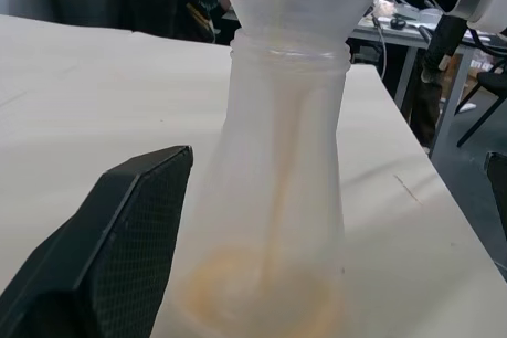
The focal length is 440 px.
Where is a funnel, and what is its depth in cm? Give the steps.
Location: (271, 7)
Edges: (232, 5), (361, 15)
Apparent size = sqrt((361 - 232)^2 + (15 - 5)^2) = 129 px
True size ≈ 4.2 cm
Depth = focal length * true size / apparent size = 440 * 4.2 / 129 = 14.3 cm
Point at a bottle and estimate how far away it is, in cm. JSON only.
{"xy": [259, 297], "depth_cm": 19.9}
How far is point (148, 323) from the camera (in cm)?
7.6
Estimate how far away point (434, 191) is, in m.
0.347
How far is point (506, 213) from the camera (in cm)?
9.3
